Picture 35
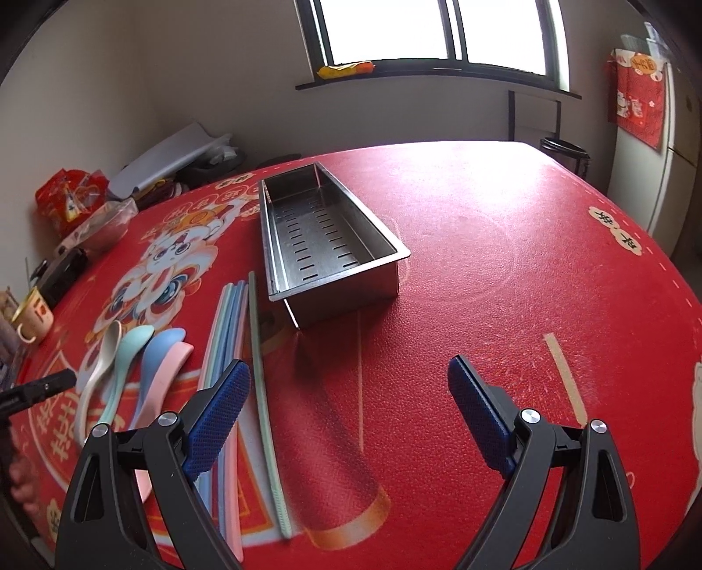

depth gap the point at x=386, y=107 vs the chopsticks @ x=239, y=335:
83.8 centimeters.
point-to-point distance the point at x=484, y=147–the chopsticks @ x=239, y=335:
58.3 centimeters.
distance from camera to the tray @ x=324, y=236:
28.9 centimeters.
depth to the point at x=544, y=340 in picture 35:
15.0 centimeters.
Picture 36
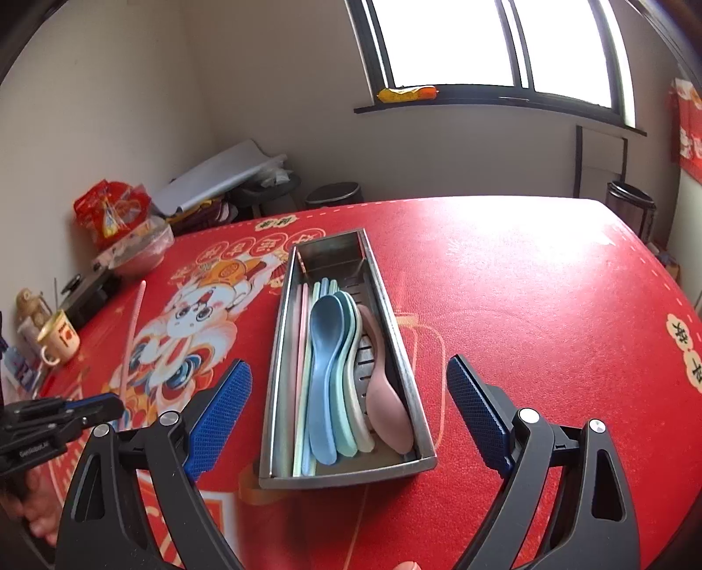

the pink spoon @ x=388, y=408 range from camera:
15.2 centimeters.
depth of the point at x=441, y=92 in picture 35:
96.2 centimeters.
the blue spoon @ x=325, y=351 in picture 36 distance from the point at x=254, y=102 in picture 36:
133.4 centimeters.
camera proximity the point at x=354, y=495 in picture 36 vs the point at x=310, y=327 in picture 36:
The point at x=354, y=495 in picture 36.
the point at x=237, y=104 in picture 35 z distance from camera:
100.5 centimeters.
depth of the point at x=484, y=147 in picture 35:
47.2 centimeters.
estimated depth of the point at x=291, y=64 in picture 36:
89.2 centimeters.
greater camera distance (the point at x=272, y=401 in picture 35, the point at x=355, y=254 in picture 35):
The point at x=355, y=254 in picture 35.
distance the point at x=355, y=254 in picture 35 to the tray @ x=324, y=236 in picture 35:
5.2 centimeters.
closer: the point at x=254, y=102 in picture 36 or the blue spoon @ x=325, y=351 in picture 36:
The blue spoon @ x=325, y=351 in picture 36.
